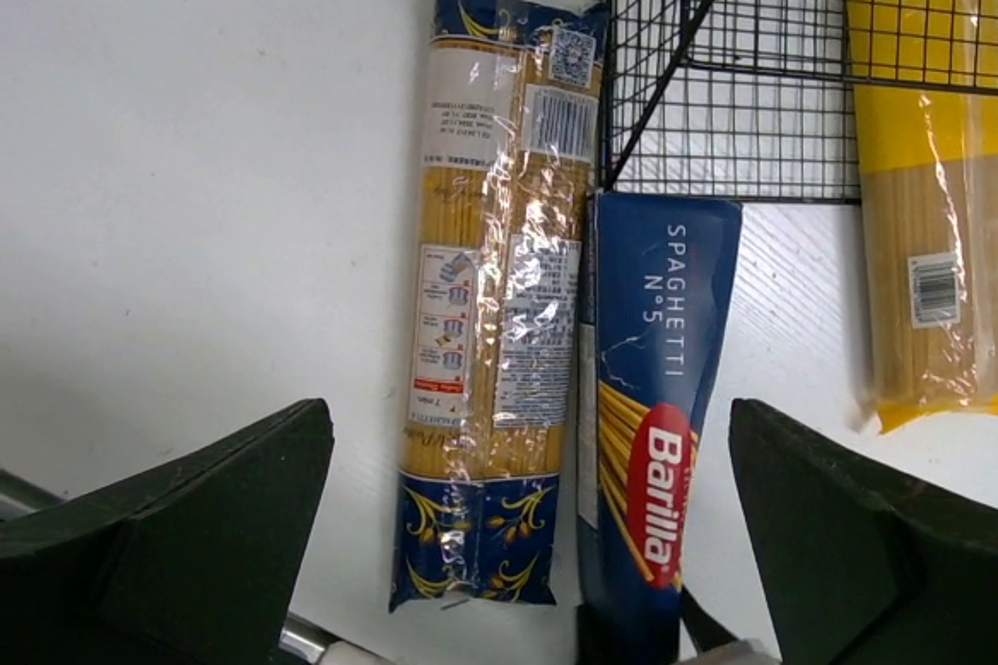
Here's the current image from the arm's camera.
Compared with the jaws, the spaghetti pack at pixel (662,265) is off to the right.
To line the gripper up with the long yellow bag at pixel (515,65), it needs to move 0.9 cm to the left.
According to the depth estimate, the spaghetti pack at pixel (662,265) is 30.3 cm from the camera.
